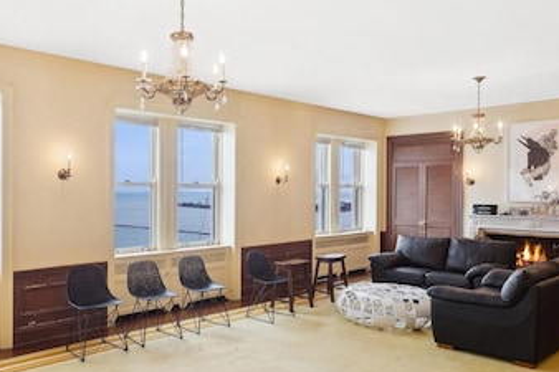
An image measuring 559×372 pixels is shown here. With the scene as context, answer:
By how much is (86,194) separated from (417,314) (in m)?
3.78

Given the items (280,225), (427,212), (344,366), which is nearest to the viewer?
(344,366)

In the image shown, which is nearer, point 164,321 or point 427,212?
point 164,321

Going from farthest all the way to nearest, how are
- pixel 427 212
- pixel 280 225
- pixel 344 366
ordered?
pixel 427 212 > pixel 280 225 > pixel 344 366

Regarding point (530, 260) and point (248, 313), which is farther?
point (530, 260)

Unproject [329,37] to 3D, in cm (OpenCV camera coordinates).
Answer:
(43, -135, 502)

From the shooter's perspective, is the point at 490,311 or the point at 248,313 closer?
the point at 490,311

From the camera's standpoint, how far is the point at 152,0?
389 centimetres

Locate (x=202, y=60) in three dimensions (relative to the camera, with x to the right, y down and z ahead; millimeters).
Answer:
(-836, -1324, 5605)

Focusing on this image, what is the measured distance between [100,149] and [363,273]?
555 cm

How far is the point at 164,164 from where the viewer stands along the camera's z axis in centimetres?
650

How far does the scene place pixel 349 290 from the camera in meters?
6.24

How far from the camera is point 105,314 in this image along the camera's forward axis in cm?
554

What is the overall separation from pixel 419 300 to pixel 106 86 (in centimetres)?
413

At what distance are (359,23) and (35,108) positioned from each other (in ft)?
10.4

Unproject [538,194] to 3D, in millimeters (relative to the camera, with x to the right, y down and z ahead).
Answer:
(3764, 148, 8363)

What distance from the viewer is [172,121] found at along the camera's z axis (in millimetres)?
6605

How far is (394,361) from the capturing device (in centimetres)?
478

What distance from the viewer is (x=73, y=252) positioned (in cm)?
532

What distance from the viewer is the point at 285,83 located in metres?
6.88

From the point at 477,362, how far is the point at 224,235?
11.8ft

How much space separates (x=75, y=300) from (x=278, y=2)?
10.5 ft

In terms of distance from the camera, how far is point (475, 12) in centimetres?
451
